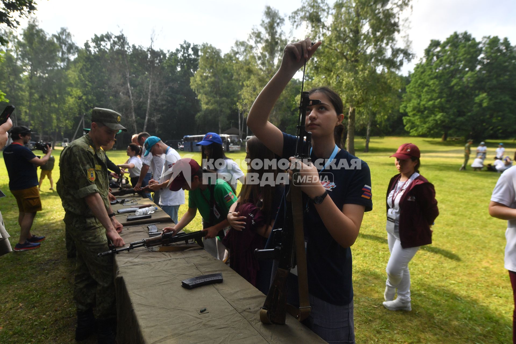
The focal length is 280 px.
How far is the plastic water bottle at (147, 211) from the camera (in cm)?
381.6
